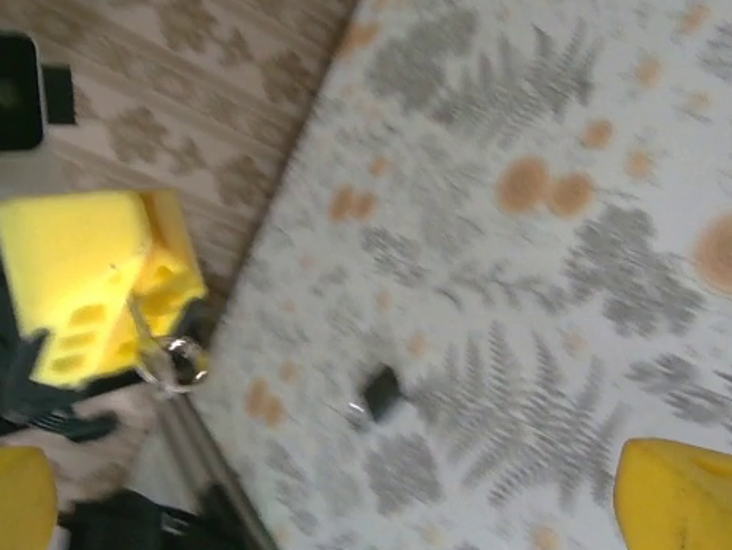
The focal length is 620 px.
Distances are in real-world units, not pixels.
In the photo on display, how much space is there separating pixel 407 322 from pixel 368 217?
124mm

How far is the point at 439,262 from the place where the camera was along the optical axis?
448mm

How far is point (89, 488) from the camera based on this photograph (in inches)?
30.26

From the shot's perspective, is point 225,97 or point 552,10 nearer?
point 552,10

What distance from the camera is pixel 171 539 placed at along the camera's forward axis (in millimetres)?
479

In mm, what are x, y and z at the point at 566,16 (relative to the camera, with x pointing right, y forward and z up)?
(138, 424, 178)

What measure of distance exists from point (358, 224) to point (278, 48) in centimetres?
32.1

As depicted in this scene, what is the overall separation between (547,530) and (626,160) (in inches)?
7.92

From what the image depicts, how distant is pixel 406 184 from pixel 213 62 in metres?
0.341

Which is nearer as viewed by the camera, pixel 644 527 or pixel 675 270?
pixel 644 527

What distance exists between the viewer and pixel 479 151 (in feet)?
1.485

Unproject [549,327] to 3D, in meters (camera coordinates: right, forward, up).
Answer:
(0.103, 0.359, -0.029)

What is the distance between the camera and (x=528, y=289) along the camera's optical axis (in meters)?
0.378

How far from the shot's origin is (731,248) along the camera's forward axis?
292mm

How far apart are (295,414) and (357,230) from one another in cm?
16.7

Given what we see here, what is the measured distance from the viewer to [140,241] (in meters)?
0.142

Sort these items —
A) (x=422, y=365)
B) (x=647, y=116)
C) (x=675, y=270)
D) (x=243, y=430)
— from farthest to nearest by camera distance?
1. (x=243, y=430)
2. (x=422, y=365)
3. (x=647, y=116)
4. (x=675, y=270)

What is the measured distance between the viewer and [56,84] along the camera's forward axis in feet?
0.698

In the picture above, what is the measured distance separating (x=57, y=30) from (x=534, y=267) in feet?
1.813

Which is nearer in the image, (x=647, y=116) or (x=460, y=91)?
(x=647, y=116)

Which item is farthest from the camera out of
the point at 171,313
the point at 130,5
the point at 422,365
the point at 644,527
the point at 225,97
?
the point at 225,97

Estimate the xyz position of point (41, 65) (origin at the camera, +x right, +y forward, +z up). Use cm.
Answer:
(-11.5, 20.7, 7.4)

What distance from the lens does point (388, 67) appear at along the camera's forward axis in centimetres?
59.4
